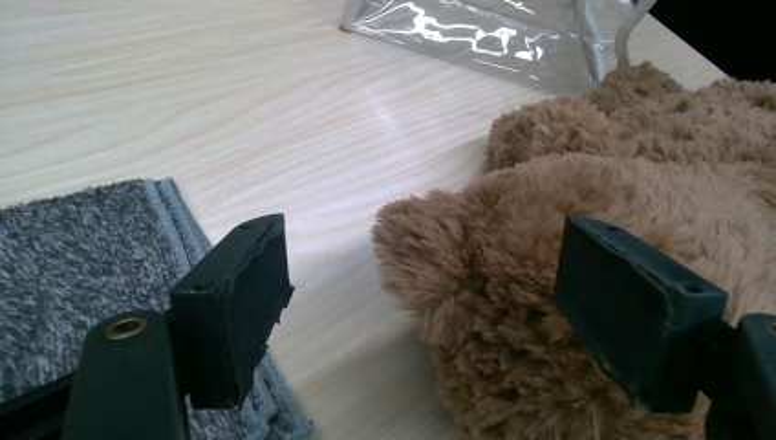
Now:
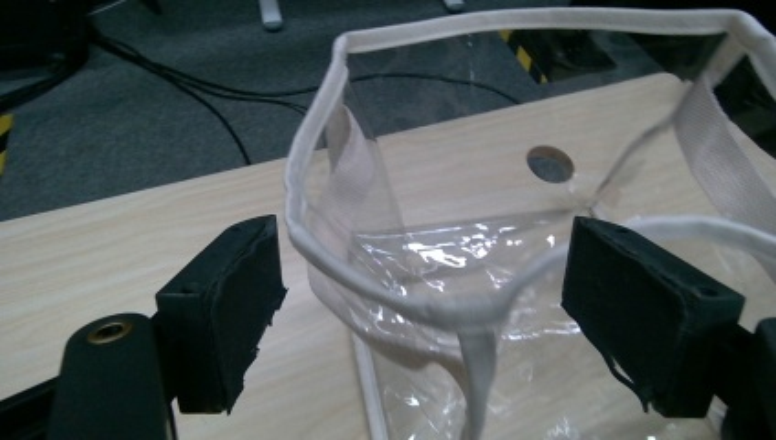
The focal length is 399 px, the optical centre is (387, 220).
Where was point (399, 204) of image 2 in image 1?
out of view
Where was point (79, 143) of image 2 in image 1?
out of view
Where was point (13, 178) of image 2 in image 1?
out of view
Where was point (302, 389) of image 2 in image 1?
[166, 87]
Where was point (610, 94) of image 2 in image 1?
out of view
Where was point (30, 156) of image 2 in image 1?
out of view
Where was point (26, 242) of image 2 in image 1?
out of view
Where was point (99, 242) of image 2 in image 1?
out of view
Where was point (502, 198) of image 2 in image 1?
out of view
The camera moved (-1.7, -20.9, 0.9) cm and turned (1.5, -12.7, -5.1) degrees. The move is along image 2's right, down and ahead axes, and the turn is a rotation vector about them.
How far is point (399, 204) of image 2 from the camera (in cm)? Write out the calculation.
Match in image 1: out of view, so can't triangulate
Depth by eye ~ 36.6 cm
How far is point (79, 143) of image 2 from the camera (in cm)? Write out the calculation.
Match in image 1: out of view, so can't triangulate
Depth by eye ~ 115.8 cm
